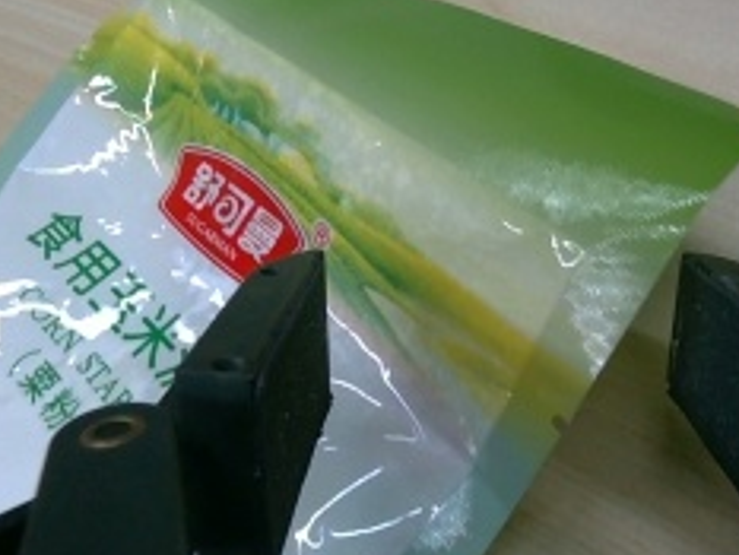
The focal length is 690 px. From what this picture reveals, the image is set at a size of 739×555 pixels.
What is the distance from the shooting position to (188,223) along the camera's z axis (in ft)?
0.491

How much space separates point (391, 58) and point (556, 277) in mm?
56

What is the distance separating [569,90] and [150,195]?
0.094m

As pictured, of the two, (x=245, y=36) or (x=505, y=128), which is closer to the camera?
(x=505, y=128)

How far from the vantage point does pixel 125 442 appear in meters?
0.067

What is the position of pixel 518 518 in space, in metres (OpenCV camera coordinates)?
(0.028, 0.045, 0.127)

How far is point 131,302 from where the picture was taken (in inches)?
5.69

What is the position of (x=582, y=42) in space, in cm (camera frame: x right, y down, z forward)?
(4.5, -5.0, 14.1)

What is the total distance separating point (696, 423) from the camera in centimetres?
8.9

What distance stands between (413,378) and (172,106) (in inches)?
3.48

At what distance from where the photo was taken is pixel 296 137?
13.3cm

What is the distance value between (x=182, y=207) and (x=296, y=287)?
0.073 meters

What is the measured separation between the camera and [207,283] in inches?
5.59

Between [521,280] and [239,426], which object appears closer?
[239,426]

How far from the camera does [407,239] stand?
11.4 cm

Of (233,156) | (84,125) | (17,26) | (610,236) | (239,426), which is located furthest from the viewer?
(17,26)

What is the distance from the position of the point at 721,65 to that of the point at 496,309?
0.072m

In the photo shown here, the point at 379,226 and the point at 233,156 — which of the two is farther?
the point at 233,156

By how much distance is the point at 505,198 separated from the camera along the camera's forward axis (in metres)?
0.104

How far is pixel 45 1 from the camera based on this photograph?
231 millimetres

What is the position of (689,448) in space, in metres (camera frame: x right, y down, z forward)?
(0.056, 0.030, 0.116)

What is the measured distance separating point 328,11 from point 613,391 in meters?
0.098

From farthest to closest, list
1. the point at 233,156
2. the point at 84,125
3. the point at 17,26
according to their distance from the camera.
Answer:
1. the point at 17,26
2. the point at 84,125
3. the point at 233,156
